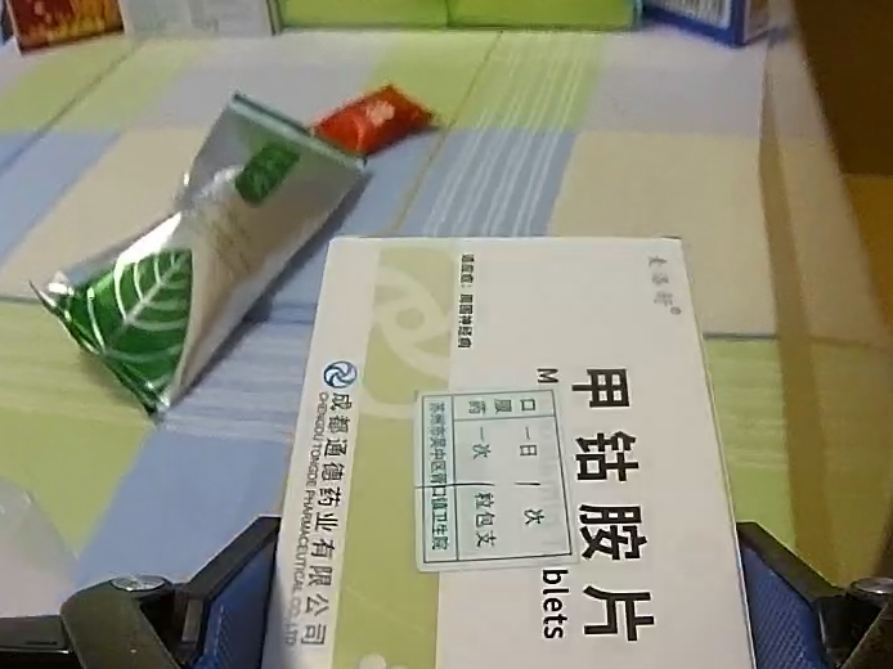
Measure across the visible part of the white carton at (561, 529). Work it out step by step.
True span ≈ 6.4 cm
Edges: (282, 522), (734, 534)
Span in pixels = √((734 − 282)² + (534 − 522)²) = 452 px
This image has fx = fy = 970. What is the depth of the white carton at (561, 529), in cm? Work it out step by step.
Distance from the camera = focal length × true span ÷ span in pixels = 970 × 6.4 ÷ 452 = 13.7 cm
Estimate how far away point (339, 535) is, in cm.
13.1
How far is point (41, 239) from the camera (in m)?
0.502
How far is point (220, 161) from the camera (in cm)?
46.1
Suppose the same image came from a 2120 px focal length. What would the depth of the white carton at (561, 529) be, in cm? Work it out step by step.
Distance from the camera = focal length × true span ÷ span in pixels = 2120 × 6.4 ÷ 452 = 30.0 cm
